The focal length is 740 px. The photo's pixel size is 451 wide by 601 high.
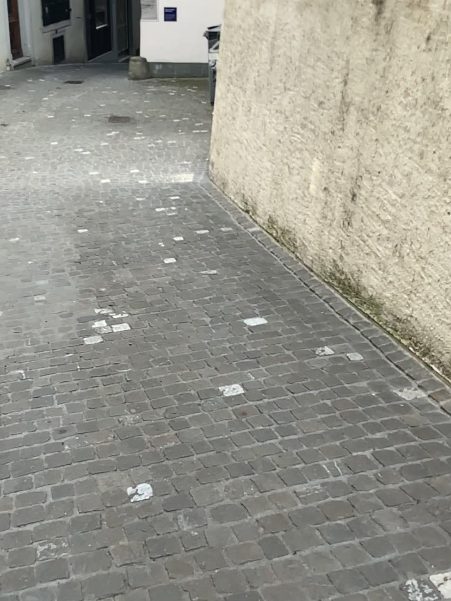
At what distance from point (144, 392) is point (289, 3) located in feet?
9.95

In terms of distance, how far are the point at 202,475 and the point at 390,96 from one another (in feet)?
6.84

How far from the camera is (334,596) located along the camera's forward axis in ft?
6.72

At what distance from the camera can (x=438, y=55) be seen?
10.4 ft

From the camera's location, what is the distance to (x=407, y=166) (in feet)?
11.5

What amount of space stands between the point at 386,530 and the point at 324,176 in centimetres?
264

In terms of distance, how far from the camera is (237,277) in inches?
186

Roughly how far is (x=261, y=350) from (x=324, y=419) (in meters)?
0.75

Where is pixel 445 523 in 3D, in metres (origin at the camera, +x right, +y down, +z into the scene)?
(0.70, 0.71, 2.35)

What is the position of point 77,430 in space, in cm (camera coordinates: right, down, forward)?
(-61, 53, 299)

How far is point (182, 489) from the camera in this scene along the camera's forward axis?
2.58 meters

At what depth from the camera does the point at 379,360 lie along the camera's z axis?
3533 mm

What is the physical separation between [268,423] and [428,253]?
1077 millimetres

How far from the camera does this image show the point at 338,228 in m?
4.35

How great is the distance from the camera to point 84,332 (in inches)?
157

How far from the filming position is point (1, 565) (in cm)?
220

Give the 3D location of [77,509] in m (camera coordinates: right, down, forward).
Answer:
(-0.50, 0.71, 2.47)

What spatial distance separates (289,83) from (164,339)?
2171 millimetres
